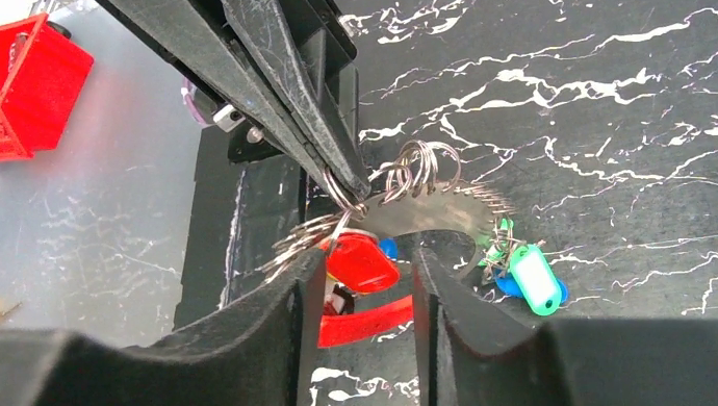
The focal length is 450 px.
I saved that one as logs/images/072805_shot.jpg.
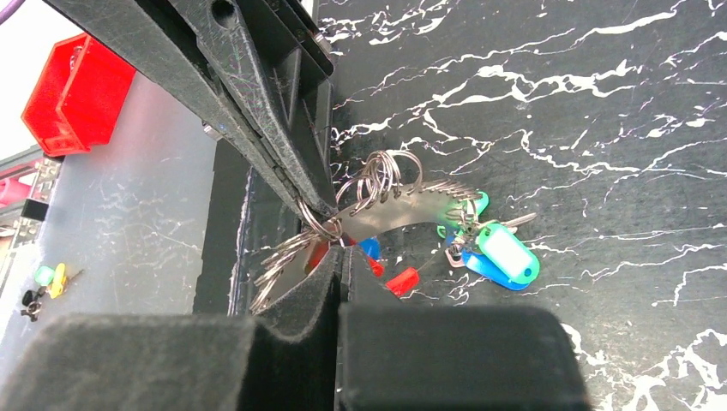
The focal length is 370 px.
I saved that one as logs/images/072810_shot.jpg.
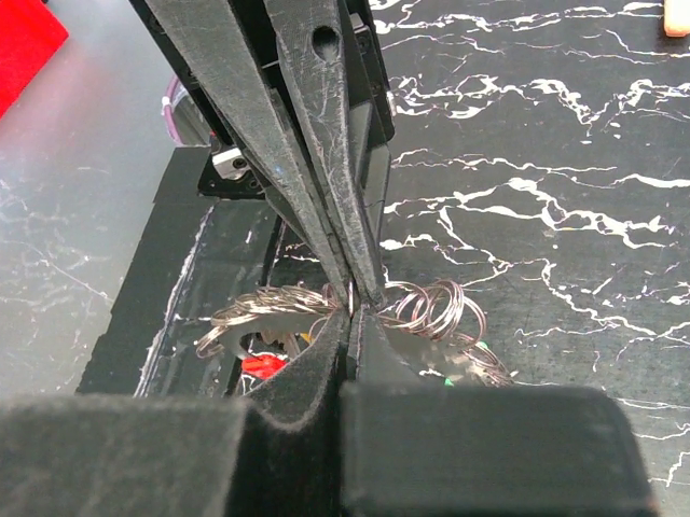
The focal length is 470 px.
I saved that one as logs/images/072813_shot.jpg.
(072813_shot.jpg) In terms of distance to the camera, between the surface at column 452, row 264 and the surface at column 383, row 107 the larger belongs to the surface at column 452, row 264.
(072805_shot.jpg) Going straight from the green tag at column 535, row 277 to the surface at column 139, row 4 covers 9 inches.
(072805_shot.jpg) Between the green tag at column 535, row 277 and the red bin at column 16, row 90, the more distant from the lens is the red bin.
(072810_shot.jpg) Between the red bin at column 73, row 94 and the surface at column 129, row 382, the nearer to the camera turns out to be the surface at column 129, row 382.
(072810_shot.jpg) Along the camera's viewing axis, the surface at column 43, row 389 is 1 inch out.
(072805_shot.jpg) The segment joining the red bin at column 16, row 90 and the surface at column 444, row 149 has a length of 21 inches.
